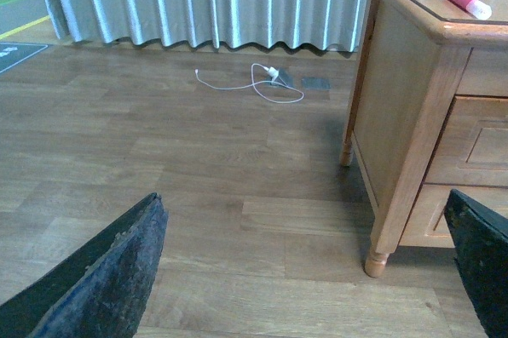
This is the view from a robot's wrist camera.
Where is the pink marker @ (466, 1) left-right relative to the gripper fingers, and how far? I need it in millimeters. 237 millimetres to the right.
how much further forward from the fingertips to the pink marker @ (466, 1)
I need it in millimeters. About 369 millimetres.
